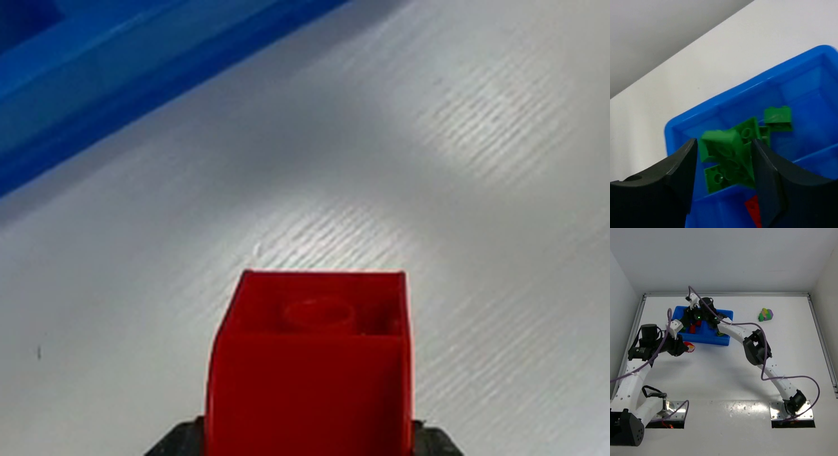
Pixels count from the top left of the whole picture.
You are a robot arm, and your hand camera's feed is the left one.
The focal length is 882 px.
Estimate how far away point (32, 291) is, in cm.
31.1
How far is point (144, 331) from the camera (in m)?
0.32
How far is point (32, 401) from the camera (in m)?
0.31
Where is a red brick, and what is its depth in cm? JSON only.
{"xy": [310, 392], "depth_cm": 13.9}
